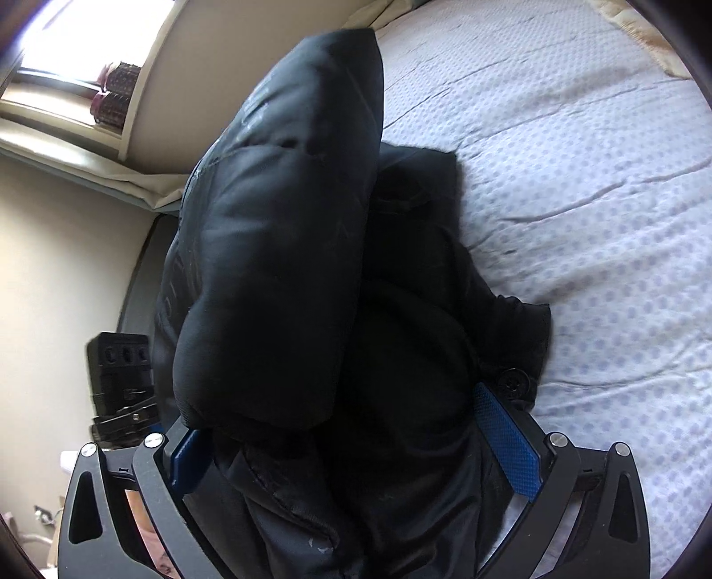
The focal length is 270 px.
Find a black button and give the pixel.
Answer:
(514,383)

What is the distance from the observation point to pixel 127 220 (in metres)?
0.950

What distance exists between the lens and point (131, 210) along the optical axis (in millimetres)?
969

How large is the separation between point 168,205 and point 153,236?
0.962 ft

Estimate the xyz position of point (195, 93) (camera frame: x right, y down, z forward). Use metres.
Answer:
(-0.525, -0.705, 0.597)

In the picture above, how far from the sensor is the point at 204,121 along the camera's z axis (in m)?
0.715

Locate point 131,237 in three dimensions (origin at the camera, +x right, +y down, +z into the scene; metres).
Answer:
(-1.044, -0.317, 0.958)

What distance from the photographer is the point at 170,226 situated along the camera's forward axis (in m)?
1.102

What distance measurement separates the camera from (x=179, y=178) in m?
0.854

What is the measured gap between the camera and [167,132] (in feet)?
2.335

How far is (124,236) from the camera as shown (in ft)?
3.070

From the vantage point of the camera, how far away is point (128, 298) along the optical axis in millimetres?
902

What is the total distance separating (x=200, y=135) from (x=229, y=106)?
18.0cm
